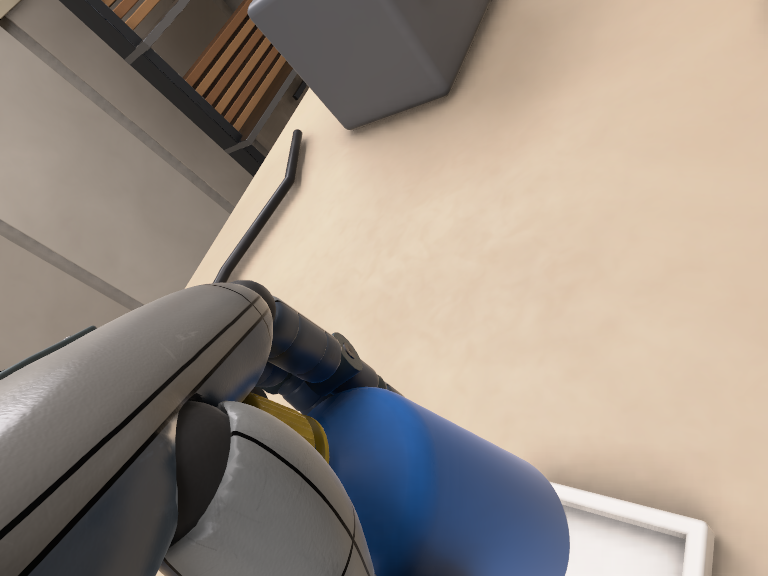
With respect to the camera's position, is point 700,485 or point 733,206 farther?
point 733,206

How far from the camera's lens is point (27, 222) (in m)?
2.01

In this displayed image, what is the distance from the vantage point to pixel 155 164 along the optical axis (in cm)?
238.4

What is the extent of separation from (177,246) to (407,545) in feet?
8.40

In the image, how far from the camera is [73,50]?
84.35 inches

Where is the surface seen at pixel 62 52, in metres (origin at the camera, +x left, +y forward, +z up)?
(1.374, 2.112, 1.007)

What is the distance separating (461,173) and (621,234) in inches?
9.73

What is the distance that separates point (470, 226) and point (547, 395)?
0.23 m

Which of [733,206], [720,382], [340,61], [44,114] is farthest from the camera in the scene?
[44,114]

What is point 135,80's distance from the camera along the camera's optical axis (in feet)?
7.63

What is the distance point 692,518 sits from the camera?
0.906 ft

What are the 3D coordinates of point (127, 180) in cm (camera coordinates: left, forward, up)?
(118.9, 229.0, 49.8)

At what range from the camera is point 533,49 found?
69.5 centimetres

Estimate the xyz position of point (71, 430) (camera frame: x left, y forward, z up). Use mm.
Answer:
(39, 61, -18)

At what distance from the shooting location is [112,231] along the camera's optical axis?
88.09 inches

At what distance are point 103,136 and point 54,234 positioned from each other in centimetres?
49.5

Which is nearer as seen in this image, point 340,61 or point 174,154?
point 340,61

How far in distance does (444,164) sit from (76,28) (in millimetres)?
2270

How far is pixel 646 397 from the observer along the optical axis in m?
0.35

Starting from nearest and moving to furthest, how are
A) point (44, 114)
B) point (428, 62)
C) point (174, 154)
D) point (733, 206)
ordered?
1. point (733, 206)
2. point (428, 62)
3. point (44, 114)
4. point (174, 154)

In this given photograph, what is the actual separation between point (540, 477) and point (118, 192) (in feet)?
8.13

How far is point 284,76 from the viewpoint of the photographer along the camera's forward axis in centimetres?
230.7

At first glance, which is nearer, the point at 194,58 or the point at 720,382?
the point at 720,382
